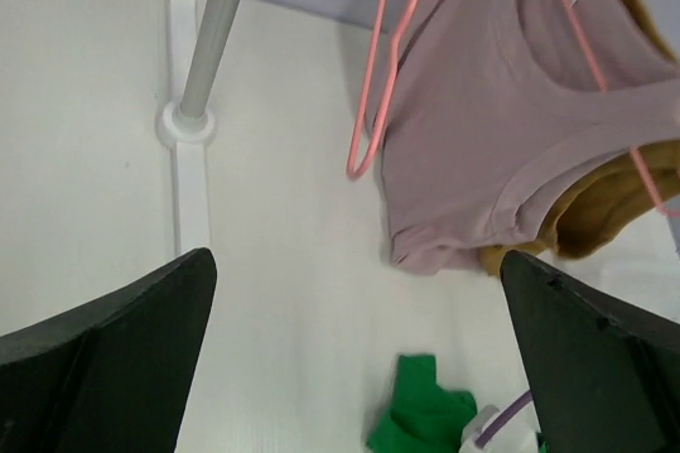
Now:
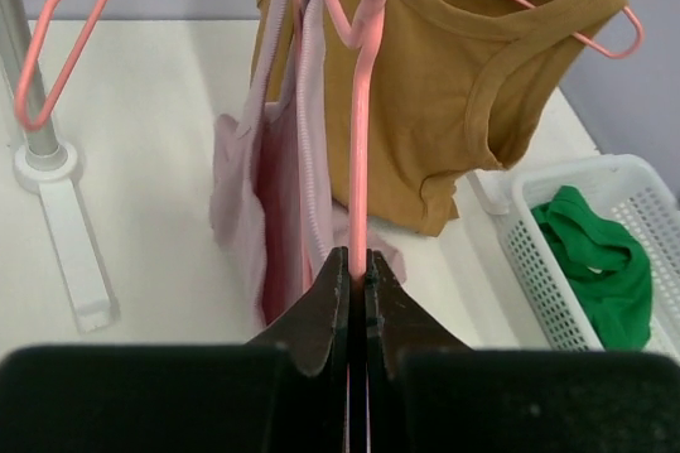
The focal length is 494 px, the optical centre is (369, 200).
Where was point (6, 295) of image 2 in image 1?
[125, 236]
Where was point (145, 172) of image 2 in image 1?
[266, 155]
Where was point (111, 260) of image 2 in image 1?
[219, 230]
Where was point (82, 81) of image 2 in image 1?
[230, 53]
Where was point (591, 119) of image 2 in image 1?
[675, 218]
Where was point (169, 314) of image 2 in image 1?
[257, 296]
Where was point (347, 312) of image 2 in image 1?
on the gripper
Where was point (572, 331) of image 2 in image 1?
hidden
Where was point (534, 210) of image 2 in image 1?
hidden
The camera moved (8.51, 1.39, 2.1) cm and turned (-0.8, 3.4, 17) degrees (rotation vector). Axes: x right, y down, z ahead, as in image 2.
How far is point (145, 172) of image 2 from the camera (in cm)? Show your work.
In image 1: (266, 155)
Lens distortion: small
Corrected for the turn = (266, 155) rotated by (0.8, -3.4, -17) degrees = (225, 184)
Disparity in x = 225 − 145 = 80 px
Pixels from centre = 225 − 369 = -144 px
Depth = (focal length × move right − pixels from centre × move ahead) ÷ disparity = (494 × 8.51 − (-144) × 2.1) ÷ 80 = (4203.94 − (-302.4)) ÷ 80 = 4506.34 ÷ 80 = 56.3 cm
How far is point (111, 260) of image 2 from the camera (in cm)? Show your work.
In image 1: (219, 230)
Lens distortion: small
Corrected for the turn = (219, 230) rotated by (0.8, -3.4, -17) degrees = (202, 271)
Disparity in x = 202 − 111 = 91 px
Pixels from centre = 202 − 369 = -167 px
Depth = (focal length × move right − pixels from centre × move ahead) ÷ disparity = (494 × 8.51 − (-167) × 2.1) ÷ 91 = (4203.94 − (-350.7)) ÷ 91 = 4554.64 ÷ 91 = 50.1 cm
